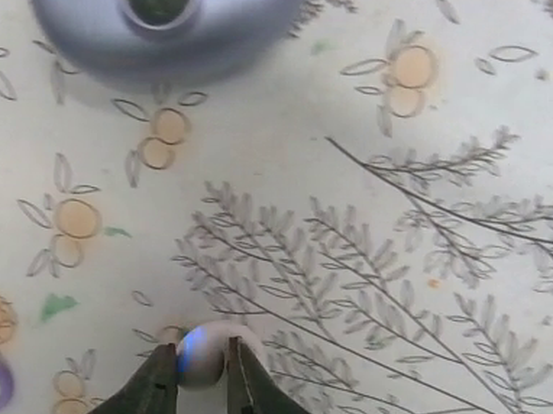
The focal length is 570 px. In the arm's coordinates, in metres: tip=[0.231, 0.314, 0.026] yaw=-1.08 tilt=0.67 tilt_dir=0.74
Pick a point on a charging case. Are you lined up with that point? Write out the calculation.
Charging case: pixel (131, 5)
Where the gripper would land, going straight down: (208, 347)
Offset right in the picture ≈ -0.013 m
Offset up in the picture ≈ 0.083 m
Picture right, in the arm's axes = (cos(yaw), sin(yaw)) = (cos(-1.08), sin(-1.08)) = (0.471, -0.882)
Picture up, in the arm's axes = (-sin(yaw), cos(yaw)) = (0.882, 0.471)
Move = offset right · picture right + offset up · picture up = -0.013 · (0.471, -0.882) + 0.083 · (0.882, 0.471) = (0.067, 0.051) m
Target = tip + move = (0.231, 0.314) + (0.067, 0.051) = (0.298, 0.365) m
Length of the move = √(0.067² + 0.051²) = 0.084 m
Lined up (within 0.02 m)? 0.084 ≥ 0.02, so no
